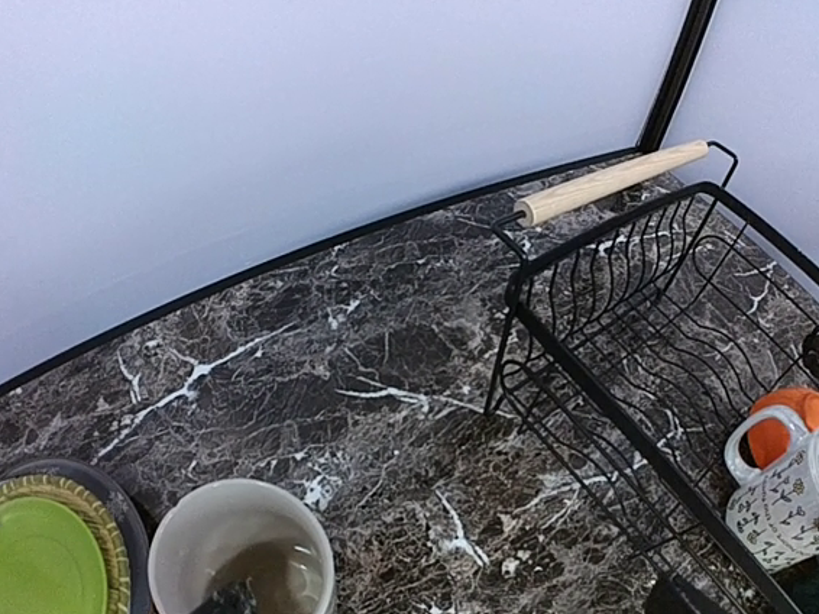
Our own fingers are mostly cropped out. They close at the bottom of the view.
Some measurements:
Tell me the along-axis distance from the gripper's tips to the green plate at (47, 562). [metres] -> around 0.107m
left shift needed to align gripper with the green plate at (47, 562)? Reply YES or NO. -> YES
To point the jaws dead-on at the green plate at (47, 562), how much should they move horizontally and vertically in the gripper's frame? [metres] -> left: 0.290m, down: 0.160m
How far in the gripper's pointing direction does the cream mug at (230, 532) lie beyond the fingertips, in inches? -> around 4.8in
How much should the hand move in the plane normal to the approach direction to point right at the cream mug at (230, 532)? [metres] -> left: 0.122m, down: 0.110m
